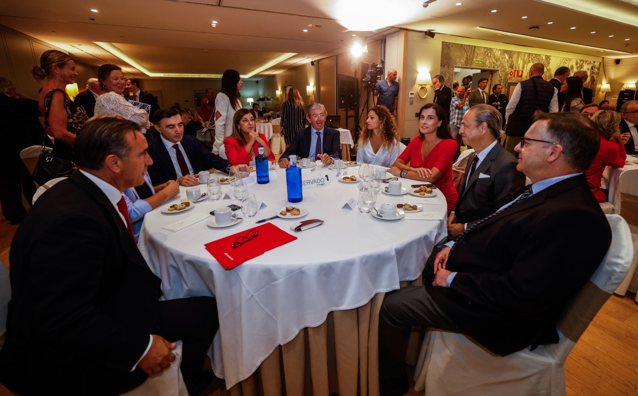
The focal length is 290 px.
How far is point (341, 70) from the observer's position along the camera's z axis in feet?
34.2

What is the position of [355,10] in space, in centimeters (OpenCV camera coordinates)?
(73, -374, 570)

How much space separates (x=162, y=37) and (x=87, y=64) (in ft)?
21.3

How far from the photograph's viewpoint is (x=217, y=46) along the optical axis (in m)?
8.90

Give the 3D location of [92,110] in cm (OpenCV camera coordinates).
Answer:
(-228, -88, 288)

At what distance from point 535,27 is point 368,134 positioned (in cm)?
678

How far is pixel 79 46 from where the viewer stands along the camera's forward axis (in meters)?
8.12

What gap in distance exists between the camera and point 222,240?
1311 millimetres

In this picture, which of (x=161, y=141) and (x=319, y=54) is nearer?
(x=161, y=141)

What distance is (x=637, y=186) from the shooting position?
2.14 meters

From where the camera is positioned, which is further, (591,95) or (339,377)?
(591,95)

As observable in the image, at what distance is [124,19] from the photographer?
227 inches

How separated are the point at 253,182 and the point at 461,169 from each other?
2.58 metres

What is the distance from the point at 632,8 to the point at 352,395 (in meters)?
9.49

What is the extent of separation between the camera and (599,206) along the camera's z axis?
105 cm

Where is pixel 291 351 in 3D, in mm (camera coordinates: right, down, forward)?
(-118, 659, 1226)

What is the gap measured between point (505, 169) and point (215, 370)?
1.98 metres

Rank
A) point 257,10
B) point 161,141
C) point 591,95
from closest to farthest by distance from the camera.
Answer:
1. point 161,141
2. point 257,10
3. point 591,95

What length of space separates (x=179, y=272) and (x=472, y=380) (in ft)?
4.53

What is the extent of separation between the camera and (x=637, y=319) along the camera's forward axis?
2059mm

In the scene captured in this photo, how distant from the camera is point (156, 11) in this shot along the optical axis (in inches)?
210

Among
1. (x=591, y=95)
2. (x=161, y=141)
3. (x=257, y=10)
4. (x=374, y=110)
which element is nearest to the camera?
(x=161, y=141)
